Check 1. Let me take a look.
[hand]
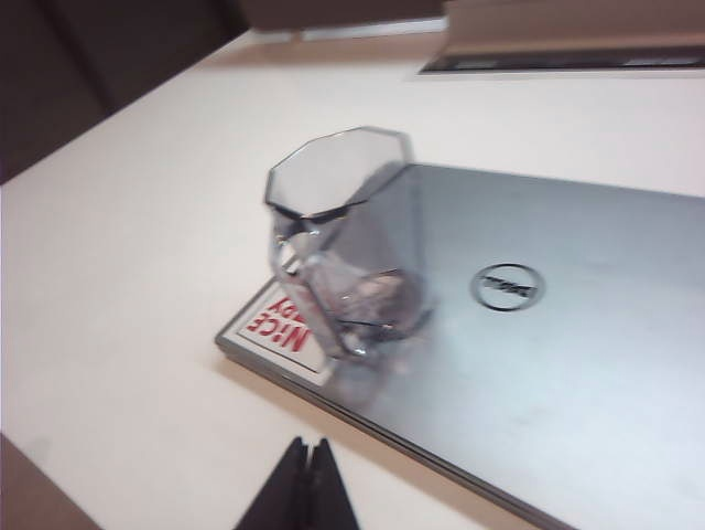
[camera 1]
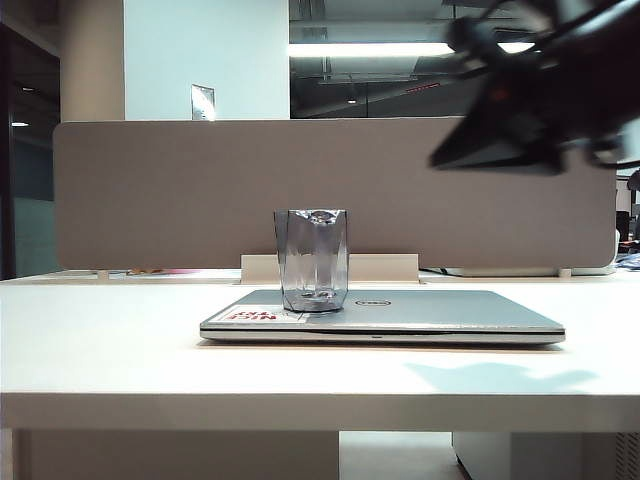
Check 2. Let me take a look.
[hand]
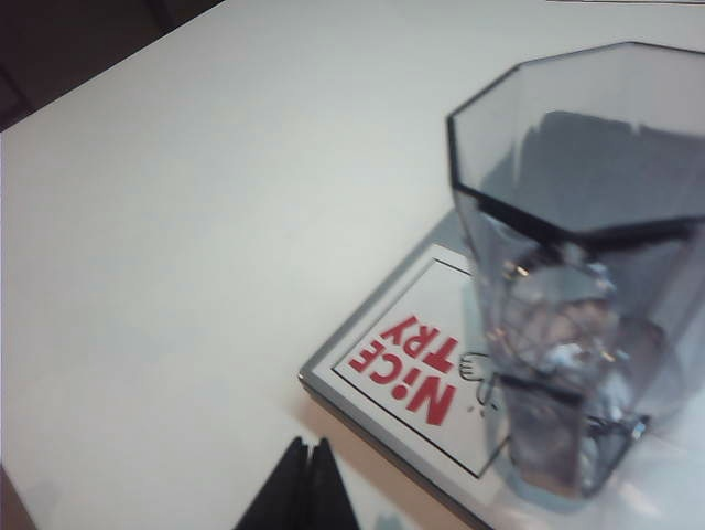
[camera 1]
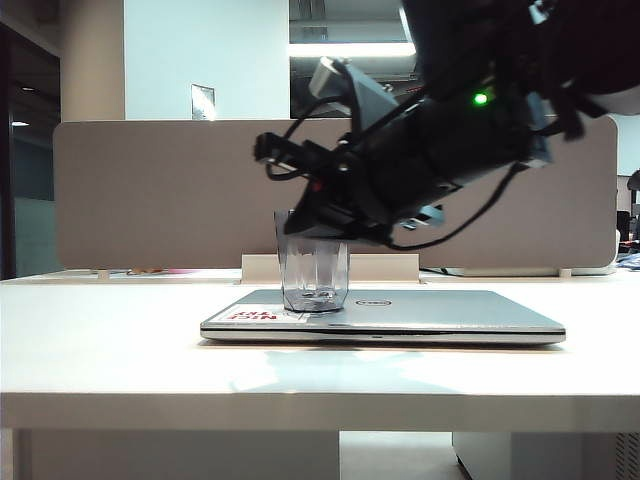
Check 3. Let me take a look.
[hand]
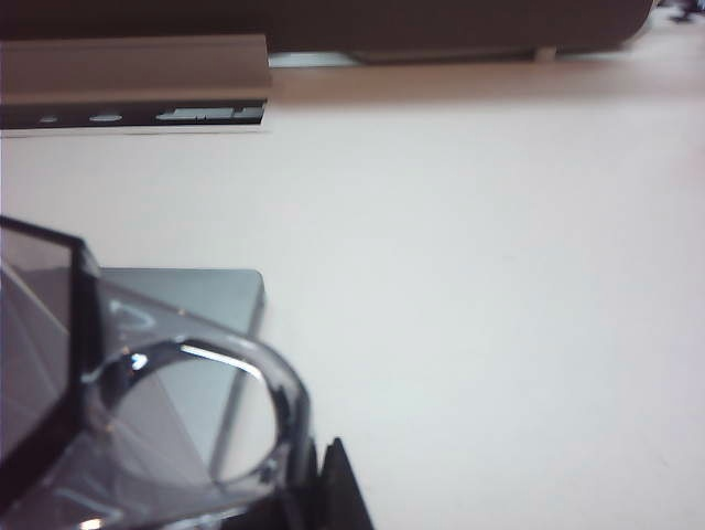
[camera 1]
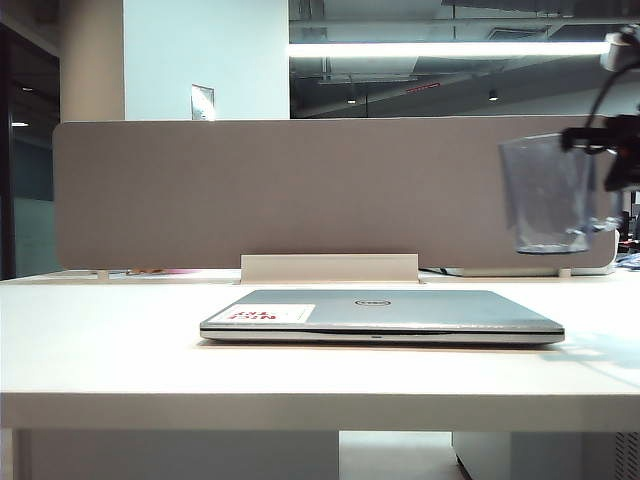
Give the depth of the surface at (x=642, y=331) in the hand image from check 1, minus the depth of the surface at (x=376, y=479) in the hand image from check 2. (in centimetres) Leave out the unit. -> 5.5
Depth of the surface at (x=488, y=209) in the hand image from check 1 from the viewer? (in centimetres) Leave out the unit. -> 36.4
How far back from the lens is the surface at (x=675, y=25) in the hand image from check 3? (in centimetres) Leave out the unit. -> 68.0
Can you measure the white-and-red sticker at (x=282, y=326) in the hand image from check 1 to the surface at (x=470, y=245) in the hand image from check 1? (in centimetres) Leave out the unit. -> 13.7
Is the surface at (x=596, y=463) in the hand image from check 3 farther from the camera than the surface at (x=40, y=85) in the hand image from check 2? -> No
